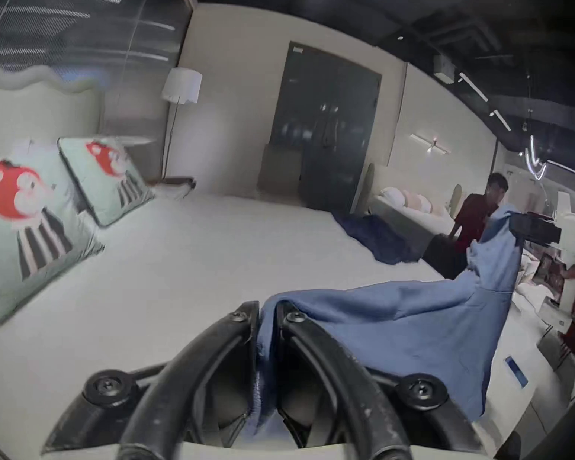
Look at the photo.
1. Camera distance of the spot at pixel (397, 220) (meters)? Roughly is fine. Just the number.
2.38
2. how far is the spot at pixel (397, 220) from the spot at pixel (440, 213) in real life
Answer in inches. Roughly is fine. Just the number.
51
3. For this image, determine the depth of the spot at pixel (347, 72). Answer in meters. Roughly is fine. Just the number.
2.37
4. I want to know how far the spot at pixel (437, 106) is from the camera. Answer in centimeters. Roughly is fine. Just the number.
279
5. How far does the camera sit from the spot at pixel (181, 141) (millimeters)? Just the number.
2291
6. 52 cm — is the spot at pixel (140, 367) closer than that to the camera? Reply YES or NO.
YES
